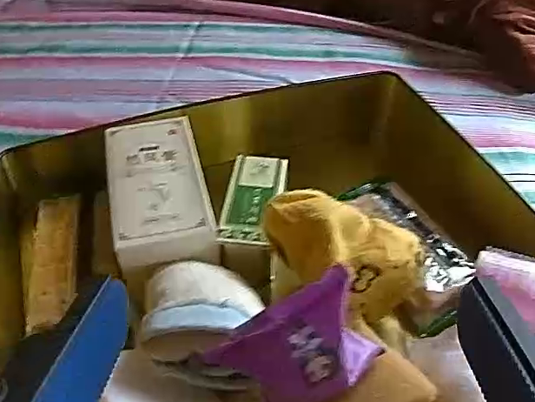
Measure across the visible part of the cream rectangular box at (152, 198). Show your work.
Physical span: about 5.2 cm
Edges: (109, 207), (206, 188)
Span in the image = sqrt((206 - 109)^2 + (207 - 188)^2) = 99 px
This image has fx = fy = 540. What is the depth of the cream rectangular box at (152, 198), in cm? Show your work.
Depth = focal length * physical span / span in the image = 540 * 5.2 / 99 = 28.4 cm
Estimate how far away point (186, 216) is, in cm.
26.2
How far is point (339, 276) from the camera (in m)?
0.179
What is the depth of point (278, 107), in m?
0.359
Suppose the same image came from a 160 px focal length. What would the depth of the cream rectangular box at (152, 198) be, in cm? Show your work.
Depth = focal length * physical span / span in the image = 160 * 5.2 / 99 = 8.4 cm
